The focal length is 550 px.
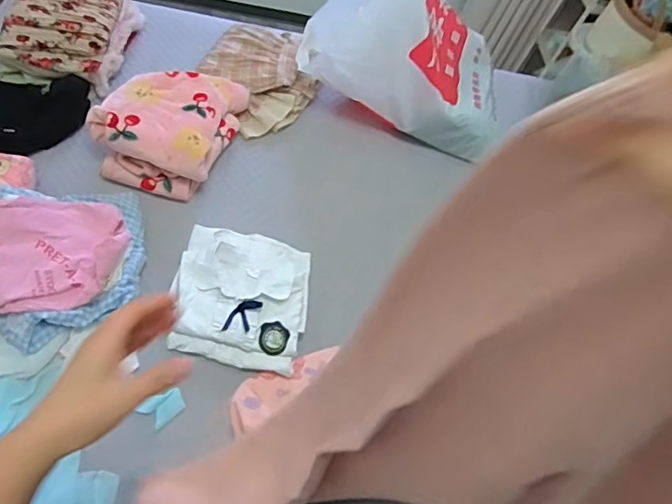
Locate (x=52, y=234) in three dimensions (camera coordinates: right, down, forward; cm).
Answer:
(-50.4, -2.8, 90.4)

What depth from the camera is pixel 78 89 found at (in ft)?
3.706

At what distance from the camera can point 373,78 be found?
4.027 ft

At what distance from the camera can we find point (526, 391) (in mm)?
388

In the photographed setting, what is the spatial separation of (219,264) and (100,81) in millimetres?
537

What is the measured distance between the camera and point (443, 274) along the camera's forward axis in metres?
0.385

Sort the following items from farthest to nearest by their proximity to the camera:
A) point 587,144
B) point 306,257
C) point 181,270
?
point 306,257 → point 181,270 → point 587,144

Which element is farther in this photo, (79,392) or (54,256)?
(54,256)

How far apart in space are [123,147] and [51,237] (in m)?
0.232

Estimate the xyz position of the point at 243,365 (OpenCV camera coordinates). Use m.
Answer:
(-0.168, 0.191, 0.967)

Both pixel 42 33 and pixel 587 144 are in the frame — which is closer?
pixel 587 144

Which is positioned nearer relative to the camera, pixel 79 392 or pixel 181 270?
pixel 79 392

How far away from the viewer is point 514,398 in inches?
15.78

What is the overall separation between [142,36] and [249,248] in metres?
0.703

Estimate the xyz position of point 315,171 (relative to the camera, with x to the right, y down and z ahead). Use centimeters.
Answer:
(-5.6, -19.0, 128.3)

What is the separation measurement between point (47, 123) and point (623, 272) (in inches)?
45.00

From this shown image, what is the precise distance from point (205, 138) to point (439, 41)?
1.839 ft

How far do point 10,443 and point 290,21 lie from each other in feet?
7.765

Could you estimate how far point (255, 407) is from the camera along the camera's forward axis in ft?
3.084

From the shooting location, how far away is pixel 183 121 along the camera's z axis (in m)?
1.074

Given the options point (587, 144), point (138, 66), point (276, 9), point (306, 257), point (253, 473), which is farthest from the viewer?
point (276, 9)

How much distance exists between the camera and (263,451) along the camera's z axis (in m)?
0.719

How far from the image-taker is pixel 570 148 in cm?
26.5
